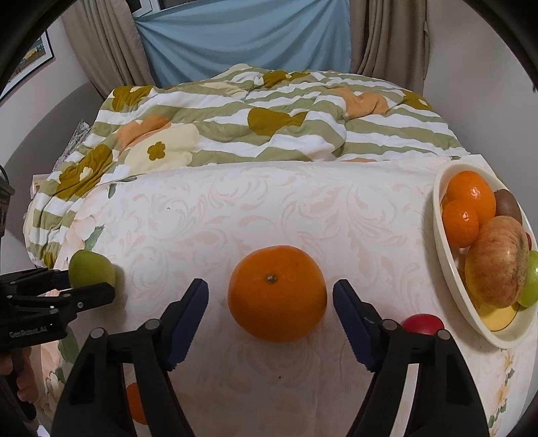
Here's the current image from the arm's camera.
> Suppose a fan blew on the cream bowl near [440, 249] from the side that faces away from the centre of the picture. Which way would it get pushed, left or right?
left
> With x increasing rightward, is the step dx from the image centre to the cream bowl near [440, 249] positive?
yes
